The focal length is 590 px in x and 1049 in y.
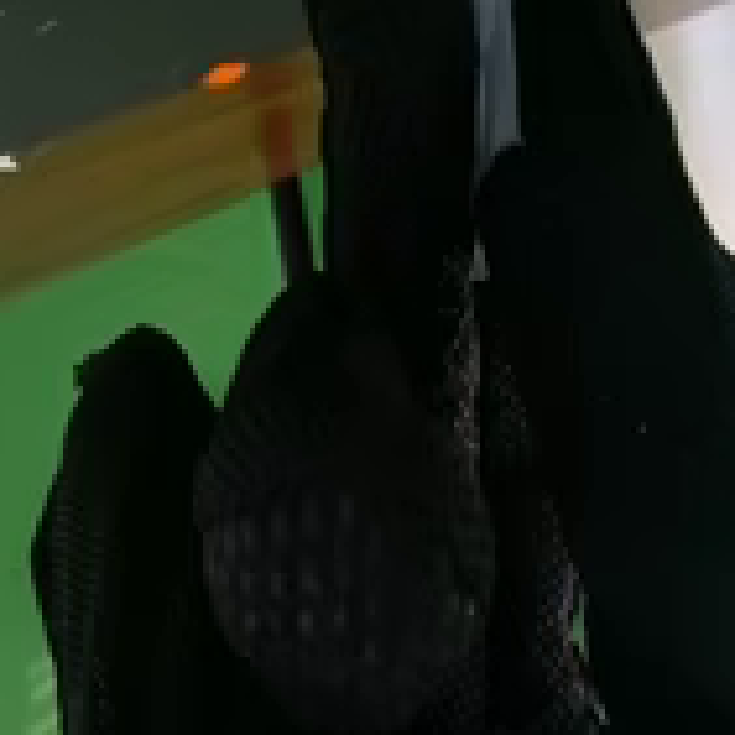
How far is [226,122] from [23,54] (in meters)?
0.113

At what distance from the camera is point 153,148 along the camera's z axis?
0.274m

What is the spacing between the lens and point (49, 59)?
0.189 m

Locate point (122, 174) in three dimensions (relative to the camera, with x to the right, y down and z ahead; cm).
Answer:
(-11.9, -5.3, 28.1)

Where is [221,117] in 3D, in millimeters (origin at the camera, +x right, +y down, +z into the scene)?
(-69, -66, 277)

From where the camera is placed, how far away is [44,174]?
24.5cm

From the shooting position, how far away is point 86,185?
271 mm

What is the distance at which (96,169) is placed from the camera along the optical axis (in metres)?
0.264

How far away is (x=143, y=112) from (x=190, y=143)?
0.044 metres

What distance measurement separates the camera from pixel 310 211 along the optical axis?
39.9 centimetres

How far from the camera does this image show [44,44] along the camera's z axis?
18.1cm

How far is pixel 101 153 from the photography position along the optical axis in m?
0.254

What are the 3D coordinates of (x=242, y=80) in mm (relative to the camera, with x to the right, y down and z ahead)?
(-55, -71, 258)

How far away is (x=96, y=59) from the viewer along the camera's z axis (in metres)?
0.200
